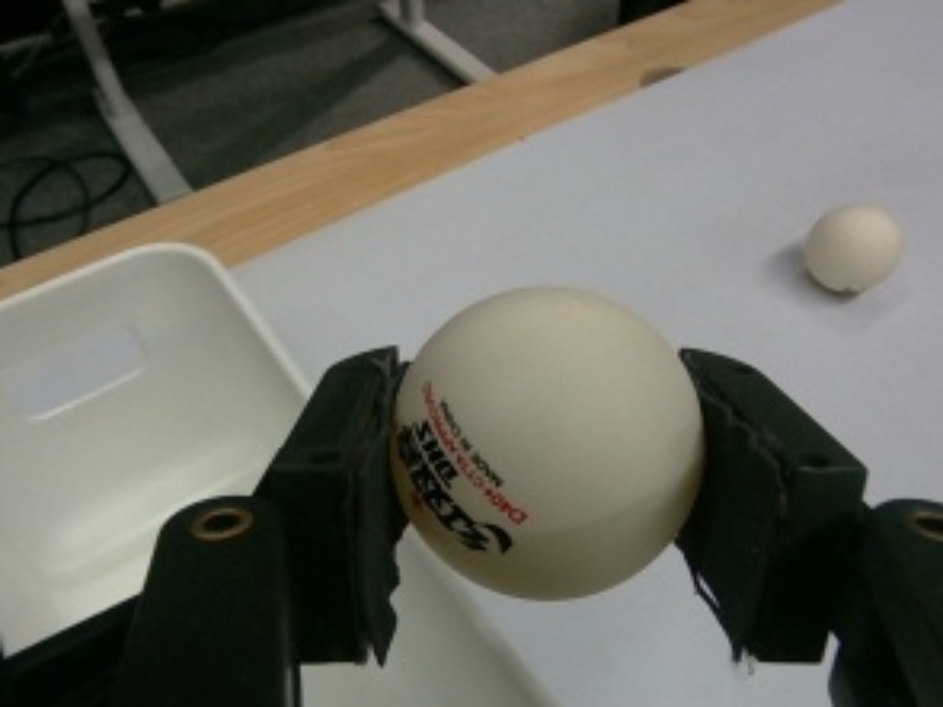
Width of the white ping-pong ball at (545, 407) please. Use centimetres. Around 4.0 cm.
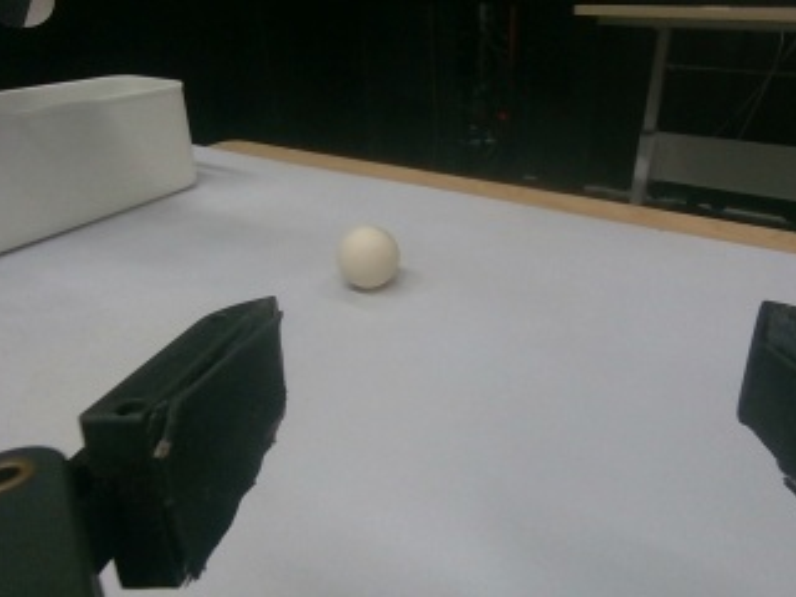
Width of the smooth cream ball please. Use centimetres. Around 3.6 cm.
